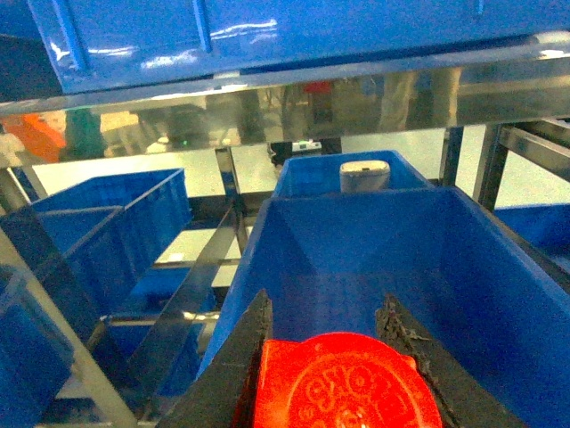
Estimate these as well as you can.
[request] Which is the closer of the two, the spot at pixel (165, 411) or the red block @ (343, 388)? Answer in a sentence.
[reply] Checking the spot at pixel (165, 411) against the red block @ (343, 388), the one with less depth is the red block @ (343, 388).
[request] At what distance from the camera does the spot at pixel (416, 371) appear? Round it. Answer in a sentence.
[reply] From where the picture was taken, the spot at pixel (416, 371) is about 3 inches away.
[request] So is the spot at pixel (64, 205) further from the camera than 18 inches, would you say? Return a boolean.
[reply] true
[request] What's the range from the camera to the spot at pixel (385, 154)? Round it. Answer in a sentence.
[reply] In this image, the depth of the spot at pixel (385, 154) is roughly 39 inches.
